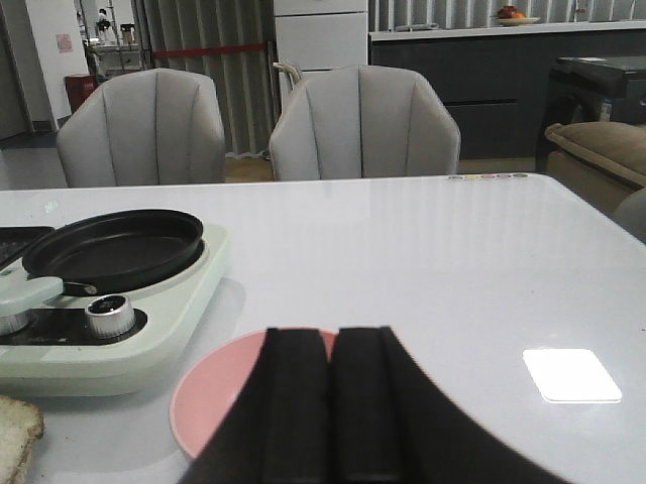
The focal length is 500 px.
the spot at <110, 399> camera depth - 39.6 centimeters
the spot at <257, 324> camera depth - 48.7 centimeters
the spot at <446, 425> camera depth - 7.5 centimeters
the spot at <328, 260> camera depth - 61.0 centimeters
